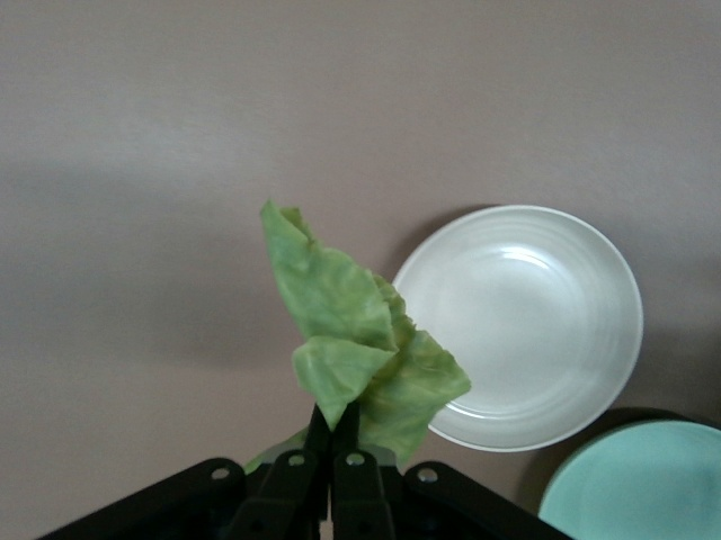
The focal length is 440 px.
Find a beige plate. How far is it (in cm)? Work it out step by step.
Location: (531, 327)
Edge pixels: (496, 207), (555, 442)
Span in pixels = √((555 - 496)² + (442 - 207)²) = 242 px
Actual span ≈ 19.5 cm
Depth = focal length × actual span / span in pixels = 440 × 19.5 / 242 = 35.5 cm
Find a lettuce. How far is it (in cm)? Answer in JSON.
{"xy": [348, 327], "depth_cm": 14.8}
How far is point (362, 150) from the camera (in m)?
0.333
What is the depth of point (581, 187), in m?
0.335
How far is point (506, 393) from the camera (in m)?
0.360
